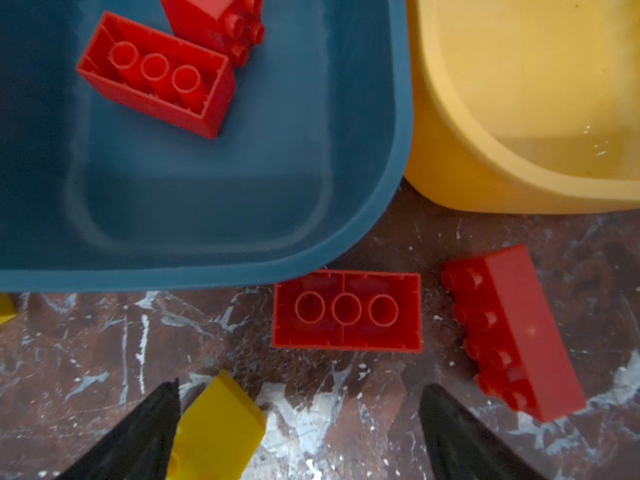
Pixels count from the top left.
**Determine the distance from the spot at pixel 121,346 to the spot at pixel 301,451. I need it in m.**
~0.101 meters

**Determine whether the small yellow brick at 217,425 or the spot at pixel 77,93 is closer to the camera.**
the small yellow brick at 217,425

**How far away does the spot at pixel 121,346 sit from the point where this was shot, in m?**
~0.126 meters

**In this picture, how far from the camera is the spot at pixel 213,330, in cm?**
~13.2 centimeters

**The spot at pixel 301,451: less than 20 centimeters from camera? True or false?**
true

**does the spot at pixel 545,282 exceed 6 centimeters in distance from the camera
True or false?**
true

